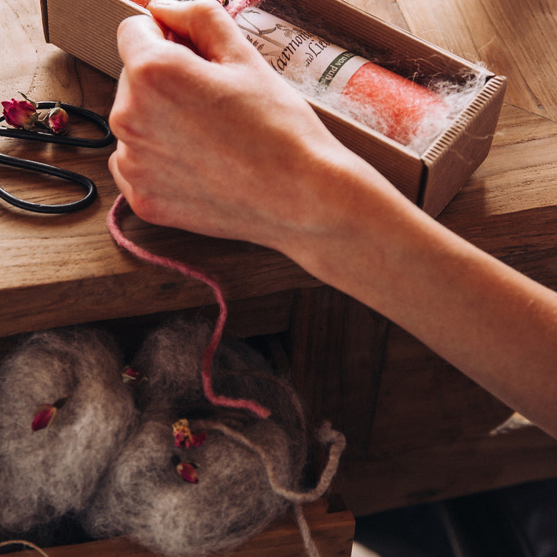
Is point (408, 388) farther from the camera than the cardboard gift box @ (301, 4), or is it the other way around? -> point (408, 388)
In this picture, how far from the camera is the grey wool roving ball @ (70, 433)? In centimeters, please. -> 65.4 cm
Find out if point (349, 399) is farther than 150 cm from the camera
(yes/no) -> no
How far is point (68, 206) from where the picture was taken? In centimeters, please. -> 65.1 cm
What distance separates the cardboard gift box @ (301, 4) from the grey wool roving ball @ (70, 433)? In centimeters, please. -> 24.4 cm
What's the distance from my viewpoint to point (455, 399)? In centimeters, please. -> 80.5 cm
